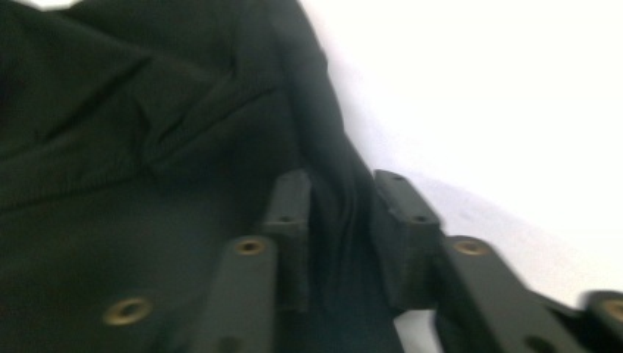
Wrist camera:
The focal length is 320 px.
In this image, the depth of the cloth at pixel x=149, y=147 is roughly 149 millimeters.
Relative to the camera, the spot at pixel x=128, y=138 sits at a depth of 155 millimeters.
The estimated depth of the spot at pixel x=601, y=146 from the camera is 133 millimeters.
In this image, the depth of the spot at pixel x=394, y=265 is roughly 77 millimeters.
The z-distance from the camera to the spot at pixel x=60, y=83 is 175 millimeters.
